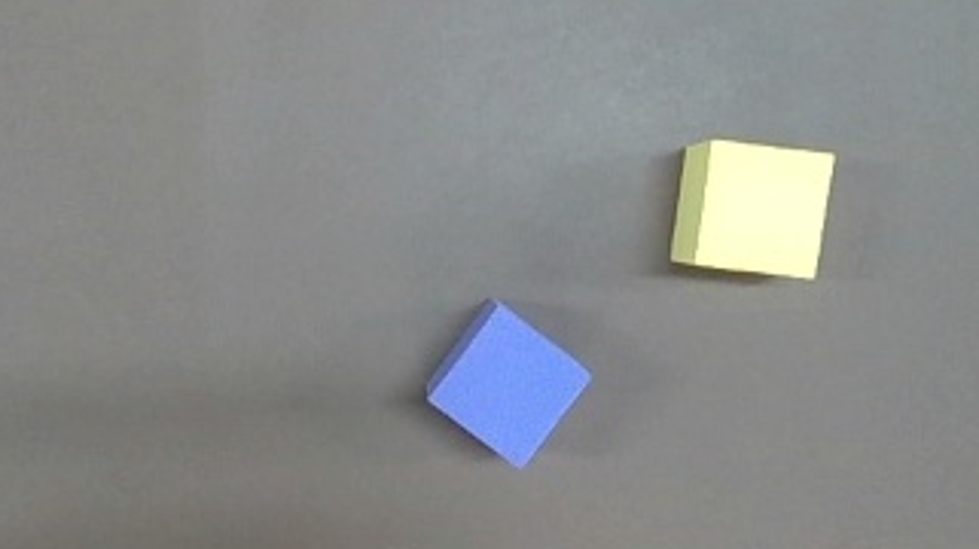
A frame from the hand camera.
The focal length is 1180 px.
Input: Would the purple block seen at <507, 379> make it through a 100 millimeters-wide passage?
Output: yep
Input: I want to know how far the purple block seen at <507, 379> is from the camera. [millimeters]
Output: 592 millimeters
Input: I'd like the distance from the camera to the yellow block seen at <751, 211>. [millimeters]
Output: 577 millimeters
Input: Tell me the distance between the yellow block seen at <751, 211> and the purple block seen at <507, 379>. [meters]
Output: 0.14 meters
